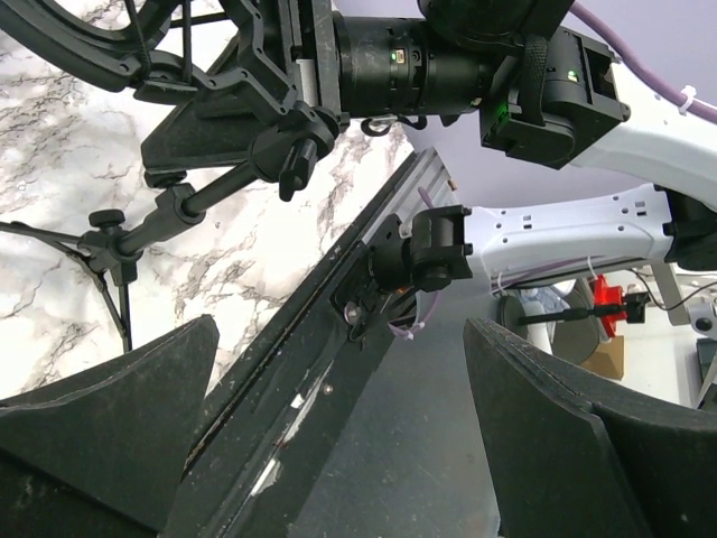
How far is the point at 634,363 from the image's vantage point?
2.594 meters

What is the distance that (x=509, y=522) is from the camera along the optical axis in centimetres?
10.6

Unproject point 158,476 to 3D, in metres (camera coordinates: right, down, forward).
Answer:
(-0.049, 0.049, 0.104)

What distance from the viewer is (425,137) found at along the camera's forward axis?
77.2cm

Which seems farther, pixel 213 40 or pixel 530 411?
pixel 213 40

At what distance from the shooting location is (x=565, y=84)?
0.258 m

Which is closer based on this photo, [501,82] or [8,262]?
[501,82]

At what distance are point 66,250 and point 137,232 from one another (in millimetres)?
87

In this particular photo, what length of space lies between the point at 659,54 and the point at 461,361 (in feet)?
1.668

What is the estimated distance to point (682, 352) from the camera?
2.460 m

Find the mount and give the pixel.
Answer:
[113, 50]

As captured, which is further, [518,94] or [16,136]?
[16,136]

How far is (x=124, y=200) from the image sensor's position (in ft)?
1.200

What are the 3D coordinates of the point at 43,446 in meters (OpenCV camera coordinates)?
(-0.049, 0.026, 0.066)

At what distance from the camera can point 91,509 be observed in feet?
0.257

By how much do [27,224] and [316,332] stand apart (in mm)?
285

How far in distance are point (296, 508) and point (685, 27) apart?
71.8cm

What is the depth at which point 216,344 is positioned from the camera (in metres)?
0.151
